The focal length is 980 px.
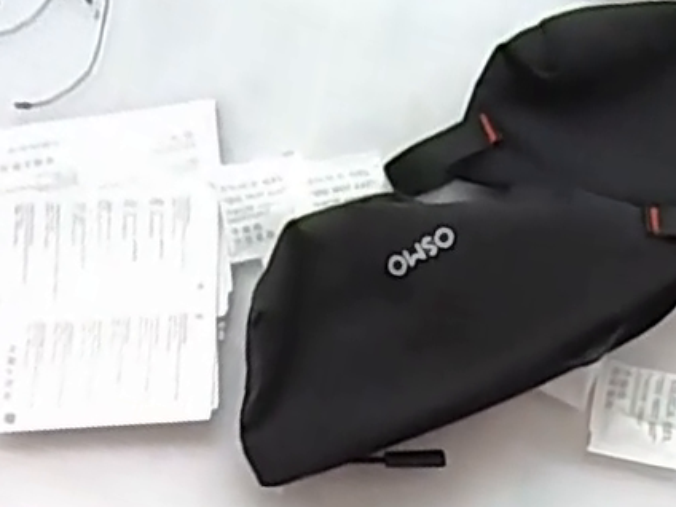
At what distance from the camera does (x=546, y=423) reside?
377 mm

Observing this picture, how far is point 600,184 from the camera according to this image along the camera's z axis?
1.309 ft

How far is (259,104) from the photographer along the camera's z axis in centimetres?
45.0

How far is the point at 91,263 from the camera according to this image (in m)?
0.432

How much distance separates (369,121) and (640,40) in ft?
0.399

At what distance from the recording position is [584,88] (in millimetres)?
399

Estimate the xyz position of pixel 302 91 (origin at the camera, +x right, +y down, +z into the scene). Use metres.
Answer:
(-0.014, -0.071, 0.451)

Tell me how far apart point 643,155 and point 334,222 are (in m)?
0.134

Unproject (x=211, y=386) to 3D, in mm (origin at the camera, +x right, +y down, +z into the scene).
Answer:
(-49, 54, 403)

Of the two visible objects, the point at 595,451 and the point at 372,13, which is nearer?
the point at 595,451

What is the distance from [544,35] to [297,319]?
15.6 cm

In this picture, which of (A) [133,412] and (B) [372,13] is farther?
(B) [372,13]

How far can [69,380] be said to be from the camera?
1.364 feet

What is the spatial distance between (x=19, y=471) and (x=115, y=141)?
0.480 ft

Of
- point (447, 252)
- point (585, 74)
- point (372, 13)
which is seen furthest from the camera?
point (372, 13)

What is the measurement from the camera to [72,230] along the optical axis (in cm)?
44.0

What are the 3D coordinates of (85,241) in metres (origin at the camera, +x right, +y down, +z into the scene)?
(-0.104, -0.004, 0.436)

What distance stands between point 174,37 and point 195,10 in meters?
0.016

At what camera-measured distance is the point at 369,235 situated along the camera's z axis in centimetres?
36.0

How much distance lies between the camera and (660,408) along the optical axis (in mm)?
372

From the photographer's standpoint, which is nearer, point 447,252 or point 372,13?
point 447,252

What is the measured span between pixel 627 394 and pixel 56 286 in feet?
0.792

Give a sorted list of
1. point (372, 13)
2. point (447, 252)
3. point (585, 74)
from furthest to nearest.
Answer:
point (372, 13), point (585, 74), point (447, 252)
